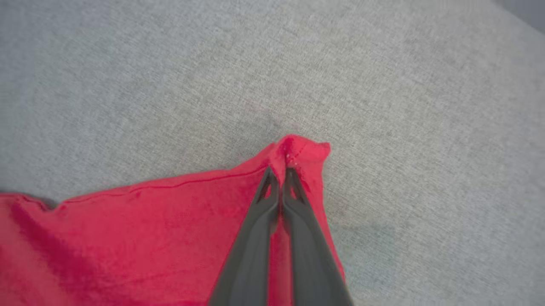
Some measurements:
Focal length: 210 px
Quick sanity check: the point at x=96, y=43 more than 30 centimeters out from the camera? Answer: No
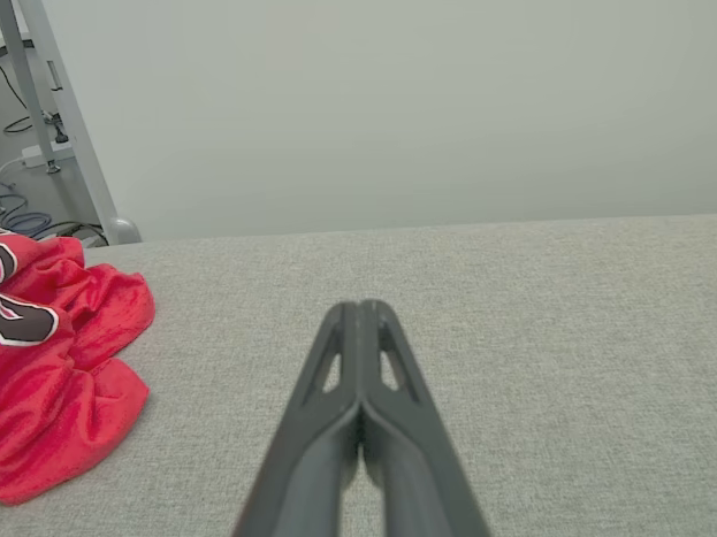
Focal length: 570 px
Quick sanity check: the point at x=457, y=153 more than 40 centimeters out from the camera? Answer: Yes
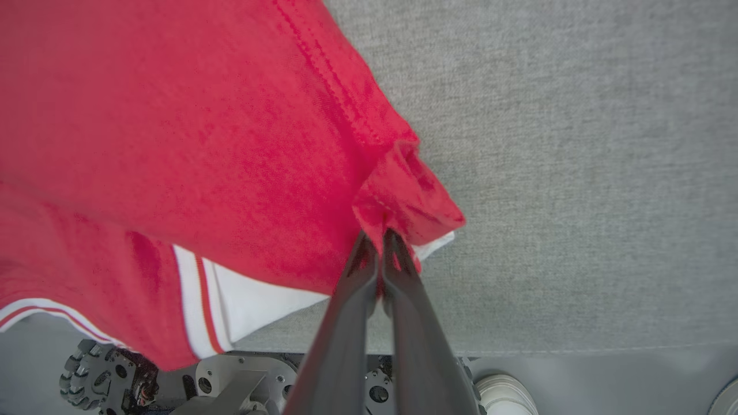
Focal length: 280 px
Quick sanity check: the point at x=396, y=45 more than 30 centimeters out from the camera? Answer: No
